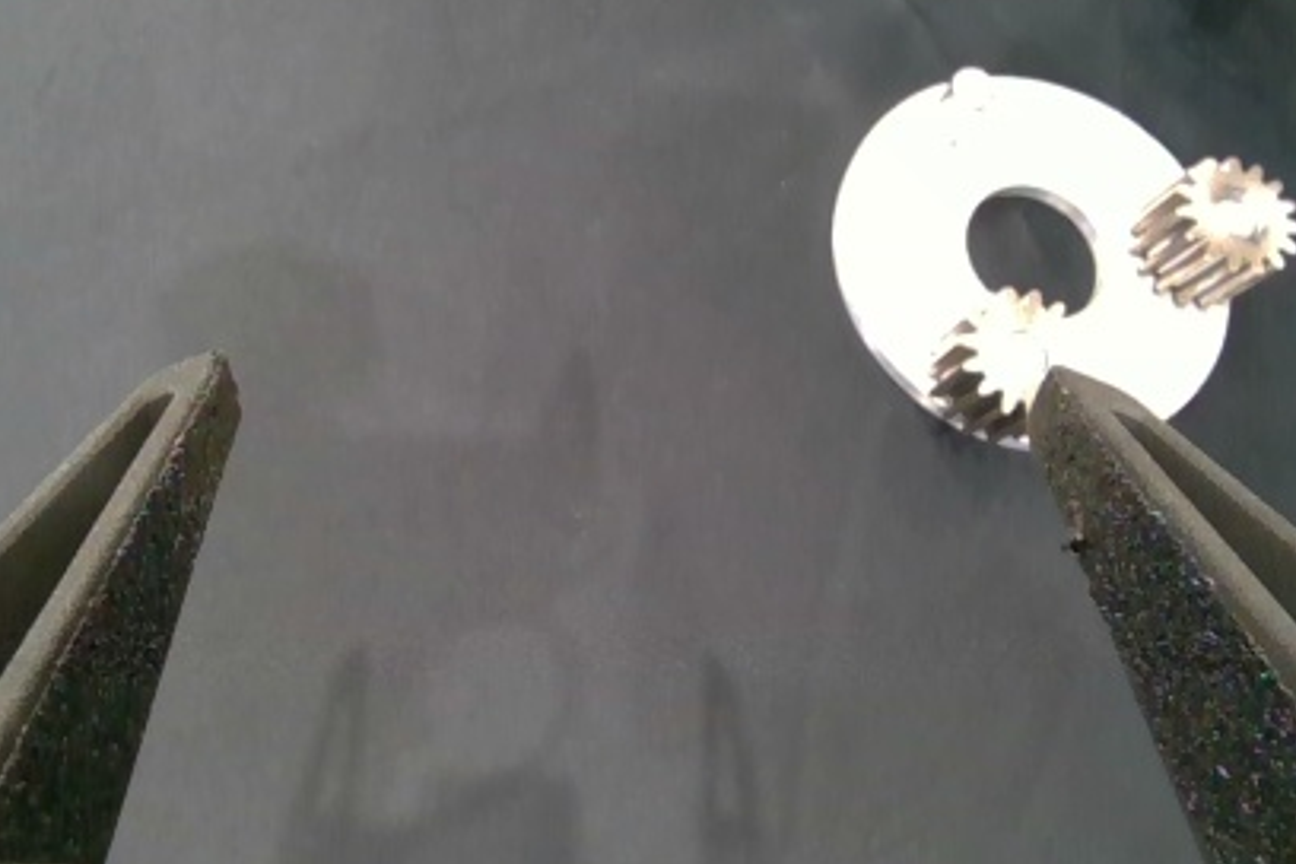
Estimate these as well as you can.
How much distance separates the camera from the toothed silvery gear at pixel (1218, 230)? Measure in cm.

19.4 cm.

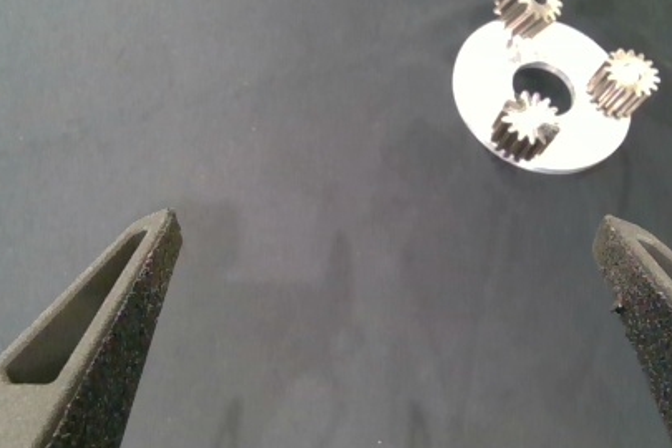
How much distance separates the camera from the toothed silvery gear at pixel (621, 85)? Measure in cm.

22.7 cm.

